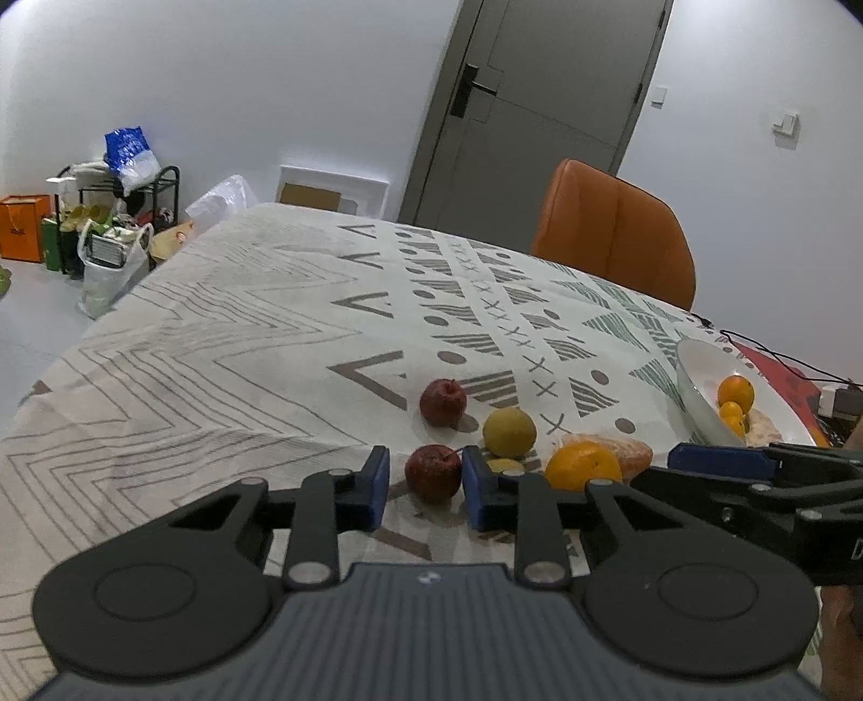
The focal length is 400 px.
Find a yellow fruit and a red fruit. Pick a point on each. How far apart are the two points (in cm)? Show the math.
Yellow fruit: at (735, 387), depth ~ 29.8 cm
Red fruit: at (432, 471), depth ~ 16.0 cm
Difference in the image plane ~ 28.9 cm
Depth difference = 29.8 - 16.0 = 13.8 cm
Straight-line distance = sqrt(difference in the image plane**2 + depth difference**2) = sqrt(28.9**2 + 13.8**2) = 32.0 cm
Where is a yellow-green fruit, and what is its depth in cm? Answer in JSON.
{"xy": [507, 432], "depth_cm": 19.3}
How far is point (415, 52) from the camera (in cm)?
120.8
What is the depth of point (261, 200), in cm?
148.1
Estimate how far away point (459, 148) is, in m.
1.461
